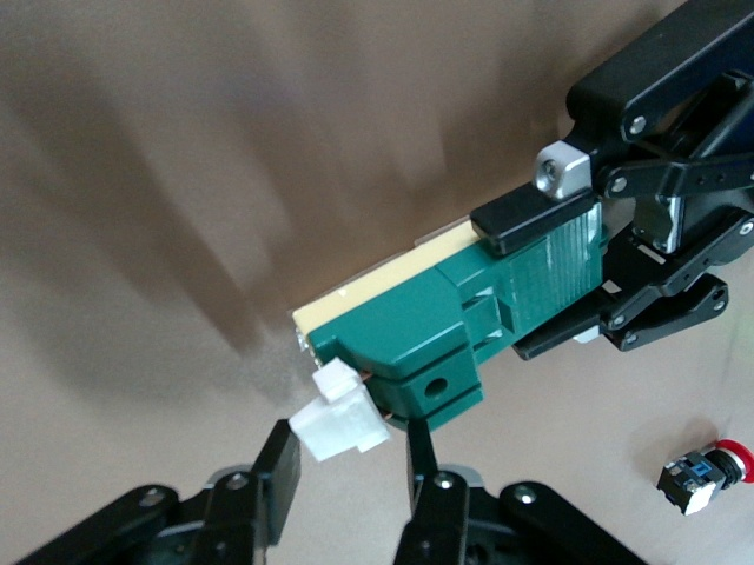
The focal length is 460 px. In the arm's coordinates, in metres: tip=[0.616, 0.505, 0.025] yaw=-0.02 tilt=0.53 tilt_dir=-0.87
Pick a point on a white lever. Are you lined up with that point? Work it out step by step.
White lever: pixel (342, 424)
Spot straight below the gripper: (323, 387)
Error right in the image ~ -0.004 m
Error up in the image ~ 0.022 m, after correcting for the viewing angle (in raw pixels, the point is below the landing spot)
Image right, in the arm's axes = (cos(yaw), sin(yaw)) = (cos(-0.02), sin(-0.02)) = (1.000, -0.020)
Image up, in the arm's axes = (-sin(yaw), cos(yaw)) = (0.020, 1.000)
Move = error right * image right + error up * image up = -0.004 * (1.000, -0.020) + 0.022 * (0.020, 1.000) = (-0.004, 0.022) m
New position = tip + move = (0.616, 0.505) + (-0.004, 0.022) = (0.612, 0.527) m
Length of the move = sqrt((-0.004)**2 + 0.022**2) = 0.022 m
Lined up (within 0.02 m)? 0.022 >= 0.02, so no
